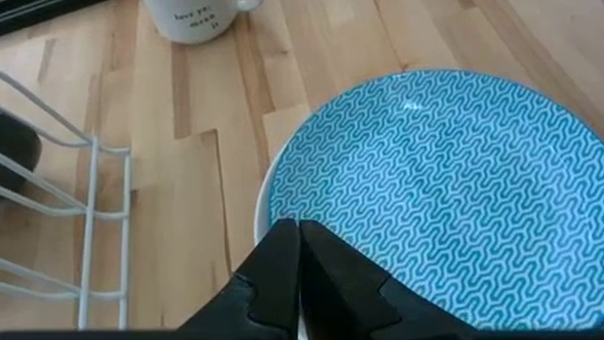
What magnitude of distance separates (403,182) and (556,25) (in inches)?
8.55

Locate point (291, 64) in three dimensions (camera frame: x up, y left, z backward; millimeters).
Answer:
(105, 11, -440)

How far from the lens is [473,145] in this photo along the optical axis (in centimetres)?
32.7

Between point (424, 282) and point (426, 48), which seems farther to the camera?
point (426, 48)

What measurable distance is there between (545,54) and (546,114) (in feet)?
0.340

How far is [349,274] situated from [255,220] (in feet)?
0.812

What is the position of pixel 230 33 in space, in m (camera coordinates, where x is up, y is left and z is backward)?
(0.150, 0.079, -0.484)

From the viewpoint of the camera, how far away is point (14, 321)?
1.117 feet

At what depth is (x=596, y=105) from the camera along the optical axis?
1.163ft

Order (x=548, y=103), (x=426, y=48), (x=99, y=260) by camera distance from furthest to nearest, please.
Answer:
(x=426, y=48), (x=99, y=260), (x=548, y=103)

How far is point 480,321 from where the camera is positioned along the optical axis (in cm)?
26.3

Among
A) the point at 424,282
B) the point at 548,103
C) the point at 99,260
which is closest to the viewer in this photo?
the point at 424,282

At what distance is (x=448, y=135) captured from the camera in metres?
0.335

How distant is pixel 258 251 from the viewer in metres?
0.085

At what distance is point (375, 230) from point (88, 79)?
14.80 inches

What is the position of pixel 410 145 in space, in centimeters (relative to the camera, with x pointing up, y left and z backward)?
(1.8, -7.9, -33.8)

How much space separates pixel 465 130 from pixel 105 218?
30.1 cm

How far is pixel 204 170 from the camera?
38.9cm

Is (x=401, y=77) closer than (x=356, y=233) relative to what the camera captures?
No

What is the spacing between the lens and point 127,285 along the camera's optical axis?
34.1 cm

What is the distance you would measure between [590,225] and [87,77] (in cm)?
48.8

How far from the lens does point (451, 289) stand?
276mm
